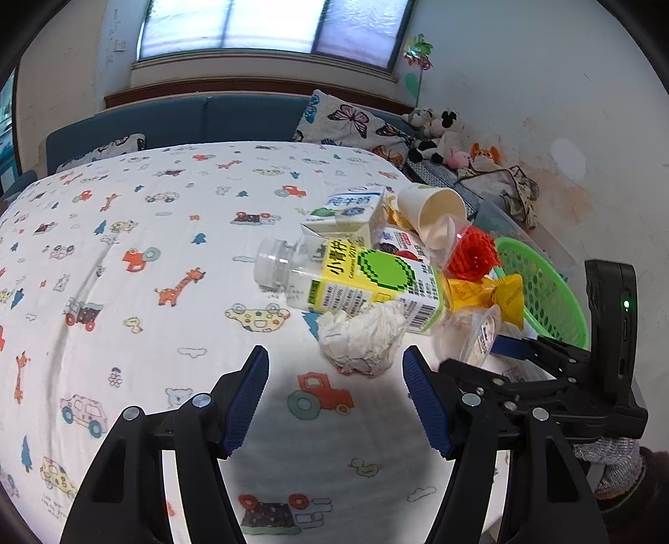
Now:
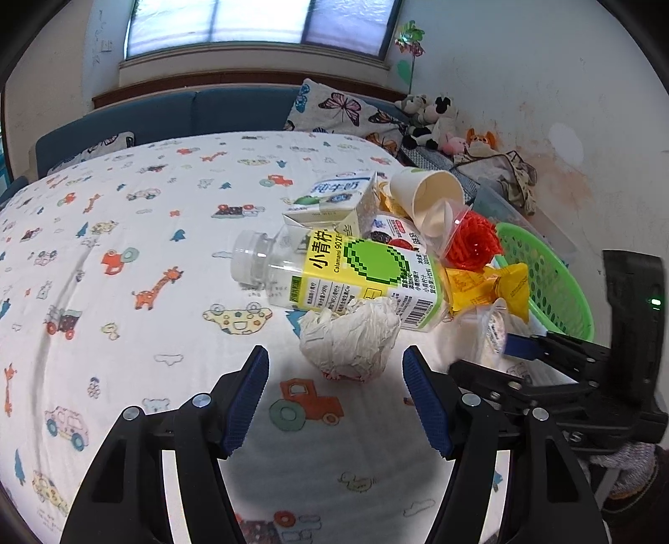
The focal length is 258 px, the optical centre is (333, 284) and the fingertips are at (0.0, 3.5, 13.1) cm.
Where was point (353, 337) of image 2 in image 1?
[366, 334]
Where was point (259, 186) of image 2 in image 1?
[275, 196]
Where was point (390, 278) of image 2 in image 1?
[398, 285]
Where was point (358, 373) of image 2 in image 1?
[368, 367]
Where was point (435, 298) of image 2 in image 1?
[438, 305]
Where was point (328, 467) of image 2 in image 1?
[339, 453]
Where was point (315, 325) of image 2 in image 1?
[333, 324]
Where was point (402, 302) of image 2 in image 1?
[408, 306]
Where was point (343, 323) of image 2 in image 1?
[358, 322]
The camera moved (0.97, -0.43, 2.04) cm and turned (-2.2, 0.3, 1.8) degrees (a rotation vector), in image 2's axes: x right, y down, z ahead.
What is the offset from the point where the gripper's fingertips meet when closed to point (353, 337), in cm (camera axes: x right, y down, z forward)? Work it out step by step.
Same point in image 1: (366, 334)
Lens distortion: small
Corrected for the turn = (366, 334) rotated by (2.2, -0.3, -1.8) degrees = (366, 323)
Shift in y = 323 - 337 = -14 px
Pixels from centre = 323 - 284 = 39 px
Depth = (focal length * move down - pixels from centre * move ahead) / shift = (258 * (-0.43) - 39 * 2.04) / (-14) = (-110.94 - 79.56) / (-14) = -190.5 / (-14) = 13.6 cm
Right of the camera = (x - centre x) * depth / focal length = (353 - 333) * 13.6 / 258 = 1.1 cm
Down from the camera = (y - centre y) * depth / focal length = (337 - 284) * 13.6 / 258 = 2.8 cm
From the fingertips = (right, down, depth) - fingertips = (1.1, 2.8, 13.6) - (0.0, 3.5, 13.1) = (1.1, -0.7, 0.5) cm
If I closed now, would that point be between the fingertips? maybe
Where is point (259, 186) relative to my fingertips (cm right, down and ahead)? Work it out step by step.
Same point in image 1: (275, 196)
Lens distortion: too large to triangulate
Estimated depth ≈ 30.7 cm
Right of the camera ≈ -9.5 cm
Down from the camera ≈ -12.7 cm
From the fingertips = (right, down, depth) - fingertips = (-9.5, -12.7, 30.7) - (0.0, 3.5, 13.1) = (-9.5, -16.2, 17.6) cm
If I closed now, would that point be between the fingertips? no
